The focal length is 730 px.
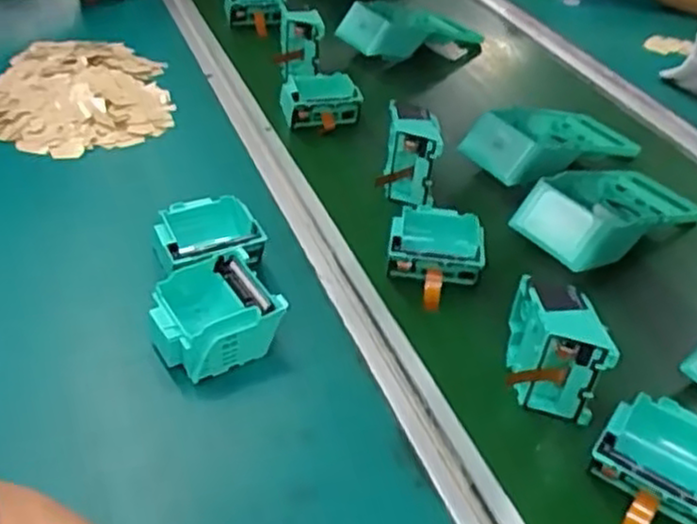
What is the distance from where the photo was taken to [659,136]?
0.826m

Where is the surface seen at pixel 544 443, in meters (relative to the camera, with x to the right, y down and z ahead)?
(0.128, 0.119, 0.475)

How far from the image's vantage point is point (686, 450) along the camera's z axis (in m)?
0.442

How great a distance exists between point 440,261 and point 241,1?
60.4cm

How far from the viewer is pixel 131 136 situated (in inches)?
28.32

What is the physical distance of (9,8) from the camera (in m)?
1.011

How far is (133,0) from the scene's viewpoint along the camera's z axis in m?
1.022

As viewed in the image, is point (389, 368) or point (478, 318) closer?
point (389, 368)

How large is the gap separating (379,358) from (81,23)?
0.791 metres

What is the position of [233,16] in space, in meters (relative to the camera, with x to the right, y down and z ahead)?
(-0.153, -0.326, 0.965)

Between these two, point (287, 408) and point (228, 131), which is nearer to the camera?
point (287, 408)

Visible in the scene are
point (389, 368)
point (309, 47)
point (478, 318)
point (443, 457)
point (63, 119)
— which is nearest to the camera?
point (443, 457)

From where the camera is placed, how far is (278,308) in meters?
0.489

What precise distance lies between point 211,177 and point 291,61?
22.0cm

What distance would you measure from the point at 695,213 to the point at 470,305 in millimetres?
244

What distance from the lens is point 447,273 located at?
576 millimetres

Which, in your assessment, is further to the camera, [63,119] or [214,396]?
[63,119]

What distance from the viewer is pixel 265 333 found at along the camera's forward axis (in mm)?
489

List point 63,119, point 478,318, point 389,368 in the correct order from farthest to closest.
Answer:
point 63,119
point 478,318
point 389,368

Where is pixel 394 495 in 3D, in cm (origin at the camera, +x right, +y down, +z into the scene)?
(2.7, 13.7, 42.6)

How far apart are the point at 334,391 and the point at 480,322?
5.10 inches

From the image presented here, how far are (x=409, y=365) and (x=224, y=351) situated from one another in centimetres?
12.5

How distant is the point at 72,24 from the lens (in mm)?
1041
